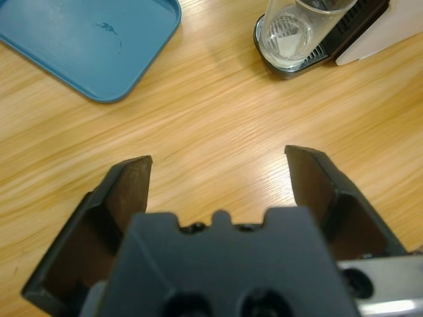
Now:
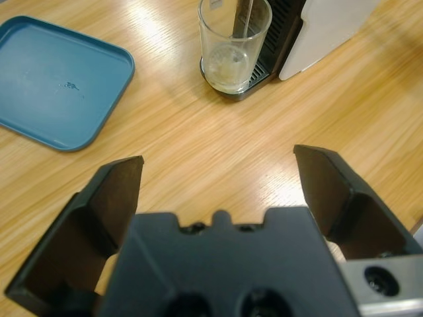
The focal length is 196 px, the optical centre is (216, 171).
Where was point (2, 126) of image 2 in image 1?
[31, 61]
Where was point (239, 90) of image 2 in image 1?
[291, 68]
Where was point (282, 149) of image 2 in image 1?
[320, 142]
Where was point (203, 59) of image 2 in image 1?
[263, 23]
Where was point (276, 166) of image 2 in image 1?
hidden
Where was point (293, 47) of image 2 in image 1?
[366, 32]
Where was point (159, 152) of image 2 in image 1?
[194, 120]
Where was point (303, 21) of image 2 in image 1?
[388, 6]
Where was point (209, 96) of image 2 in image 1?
[256, 67]
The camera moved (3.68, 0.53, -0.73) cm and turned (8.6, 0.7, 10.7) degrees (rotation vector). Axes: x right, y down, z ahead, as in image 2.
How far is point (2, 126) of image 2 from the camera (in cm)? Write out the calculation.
In image 1: (31, 61)
Lens distortion: too large to triangulate
Depth ≈ 25.8 cm
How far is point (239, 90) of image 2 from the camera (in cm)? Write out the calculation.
In image 1: (291, 68)
Lens distortion: small
Corrected for the turn = (291, 68) rotated by (-8.6, -0.7, -10.7) degrees = (267, 92)
Disparity in x = 267 − 239 = 28 px
Pixels from centre = 267 − 216 = 51 px
Depth = (focal length × move right − pixels from centre × move ahead) ÷ disparity = (196 × 3.68 − 51 × (-0.73)) ÷ 28 = (721.28 − (-37.23)) ÷ 28 = 758.51 ÷ 28 = 27.1 cm
